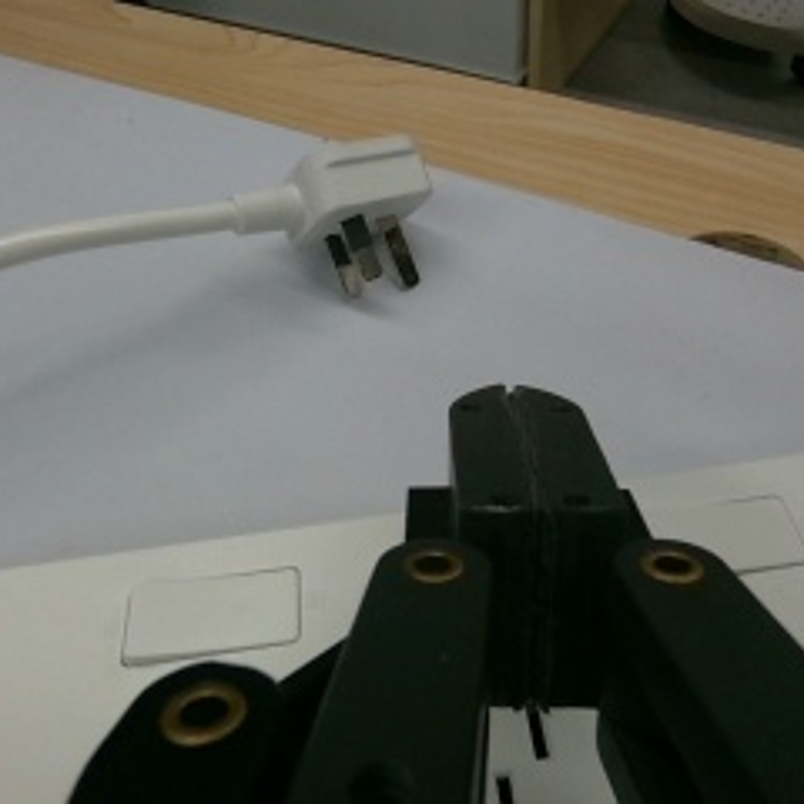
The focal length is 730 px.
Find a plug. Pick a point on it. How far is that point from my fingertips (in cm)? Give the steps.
Where the fingertips would meet: pixel (504, 457), depth ≈ 11.2 cm
Plug: pixel (356, 185), depth ≈ 18.6 cm
Forward = object depth − fingertip depth = 18.6 − 11.2 = 7.4 cm
Right of the fingertips ≈ -3.2 cm
Down from the fingertips ≈ -6.4 cm
Distance = √(forward² + right² + down²) = √(7.4² + (-3.2)² + (-6.4)²) = 10.3 cm
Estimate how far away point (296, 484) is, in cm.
16.8
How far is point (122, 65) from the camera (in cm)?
35.1
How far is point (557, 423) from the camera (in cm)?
9.7
